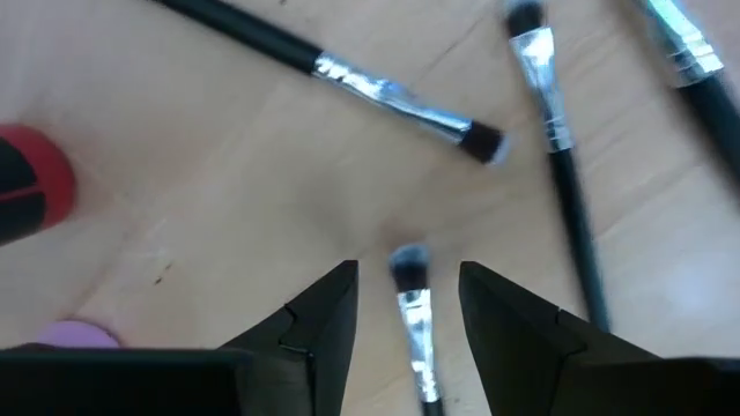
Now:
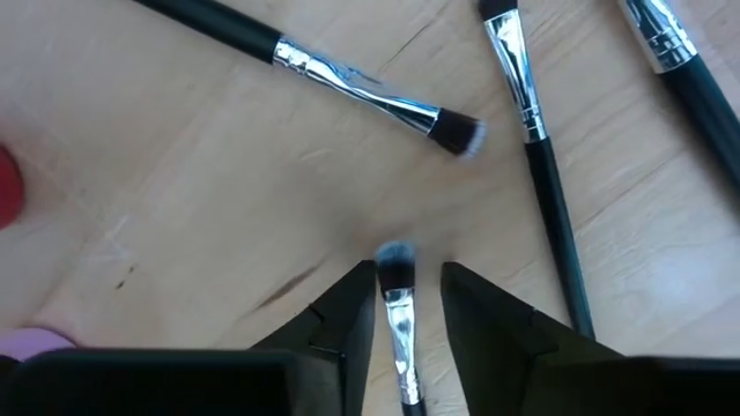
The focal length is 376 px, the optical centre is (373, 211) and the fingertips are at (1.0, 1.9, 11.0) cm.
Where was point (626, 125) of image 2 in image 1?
[647, 136]
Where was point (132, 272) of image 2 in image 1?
[168, 269]
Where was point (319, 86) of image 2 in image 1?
[354, 97]
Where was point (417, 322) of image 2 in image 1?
[435, 323]
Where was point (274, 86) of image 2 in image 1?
[311, 96]
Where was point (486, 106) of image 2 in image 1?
[512, 117]
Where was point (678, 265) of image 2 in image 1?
[697, 269]
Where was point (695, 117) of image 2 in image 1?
[713, 129]
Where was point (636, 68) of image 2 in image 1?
[657, 83]
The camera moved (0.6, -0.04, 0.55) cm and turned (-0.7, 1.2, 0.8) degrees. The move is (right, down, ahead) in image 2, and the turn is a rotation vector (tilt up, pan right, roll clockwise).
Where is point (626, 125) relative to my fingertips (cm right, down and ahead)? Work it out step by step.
In image 1: (647, 136)
Lens distortion: small
Corrected for the turn = (647, 136) rotated by (0.7, -1.2, -0.8) degrees = (635, 129)
Shift in x = 635 - 626 = 9 px, too small to triangulate
Depth by eye: about 9.4 cm
Right of the camera = (x - centre x) * depth / focal length = (626 - 373) * 9.4 / 376 = 6.3 cm
Down from the camera = (y - centre y) * depth / focal length = (125 - 211) * 9.4 / 376 = -2.1 cm
Offset = (right, down, depth) - fingertips = (6.3, -2.1, 9.4) - (1.0, 1.9, 11.0) = (5.3, -4.0, -1.6) cm
Between the fingers? no
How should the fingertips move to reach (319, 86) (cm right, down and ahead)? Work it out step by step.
In image 1: (354, 97)
Lens distortion: small
Corrected for the turn = (354, 97) rotated by (0.7, -1.2, -0.8) degrees = (344, 92)
Shift in x = 344 - 319 = 25 px
Pixels from centre = 344 - 373 = -29 px
Depth = (focal length * move right - pixels from centre * move ahead) / shift = (376 * 0.6 - (-29) * 0.55) / 25 = (225.6 - (-15.95)) / 25 = 241.55 / 25 = 9.7 cm
Right of the camera = (x - centre x) * depth / focal length = (319 - 373) * 9.7 / 376 = -1.4 cm
Down from the camera = (y - centre y) * depth / focal length = (86 - 211) * 9.7 / 376 = -3.2 cm
Offset = (right, down, depth) - fingertips = (-1.4, -3.2, 9.7) - (1.0, 1.9, 11.0) = (-2.4, -5.1, -1.3) cm
Between the fingers? no
